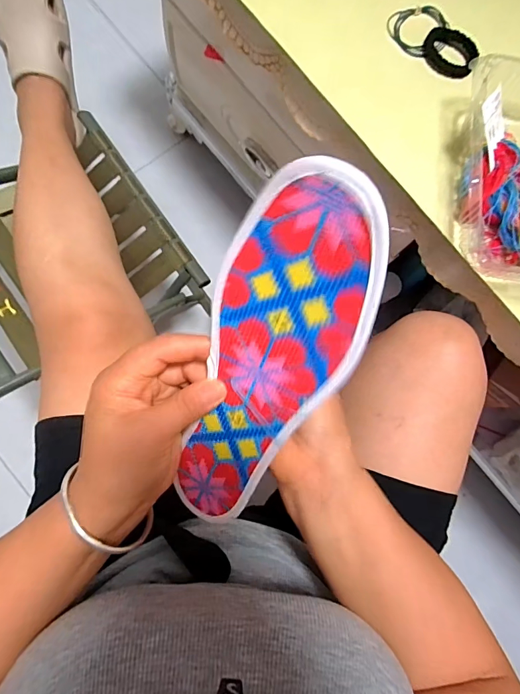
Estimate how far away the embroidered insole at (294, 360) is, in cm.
23.1
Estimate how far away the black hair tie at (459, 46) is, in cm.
43.4
